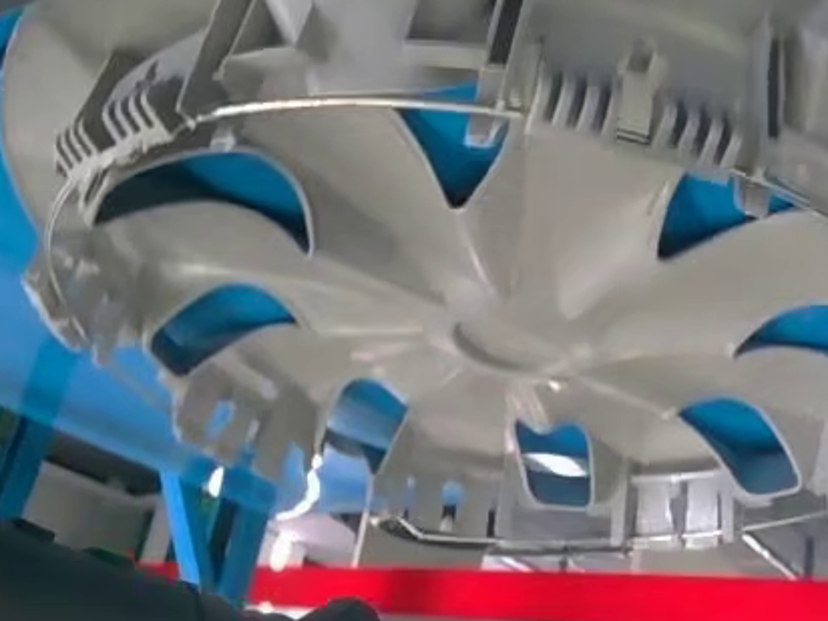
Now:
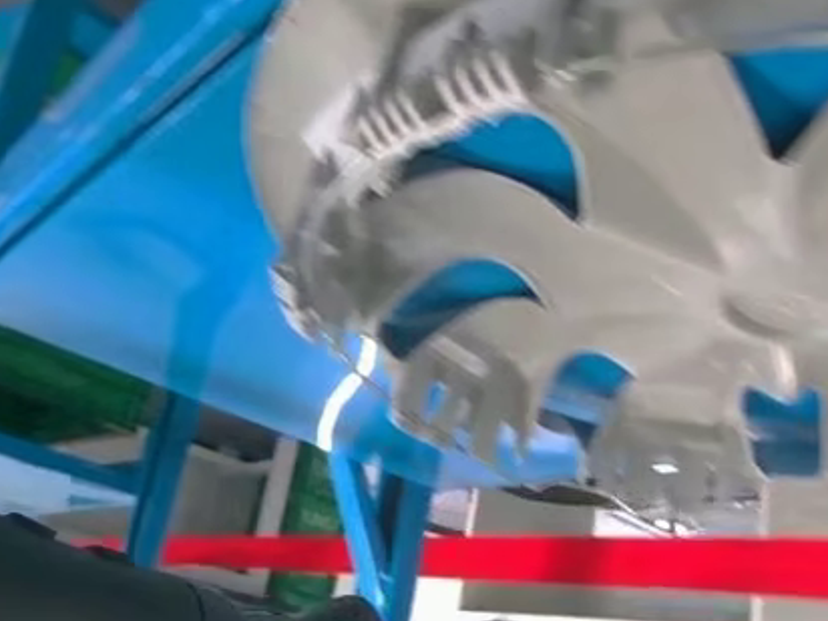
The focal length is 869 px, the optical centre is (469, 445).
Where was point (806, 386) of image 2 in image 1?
[563, 421]
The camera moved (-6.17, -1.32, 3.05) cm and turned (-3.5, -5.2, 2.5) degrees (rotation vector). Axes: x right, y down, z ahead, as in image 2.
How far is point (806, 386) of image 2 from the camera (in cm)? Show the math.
In image 1: (563, 421)
Lens distortion: small
With the camera's turn undone = (563, 421) rotated by (3.5, 5.2, -2.5) degrees = (642, 361)
Shift in x = 642 − 806 = -164 px
Pixels from centre = 642 − 469 = 173 px
Depth = (focal length × move right − pixels from centre × move ahead) ÷ shift = (869 × (-6.17) − 173 × 3.05) ÷ (-164) = (-5361.73 − 527.65) ÷ (-164) = -5889.38 ÷ (-164) = 35.9 cm
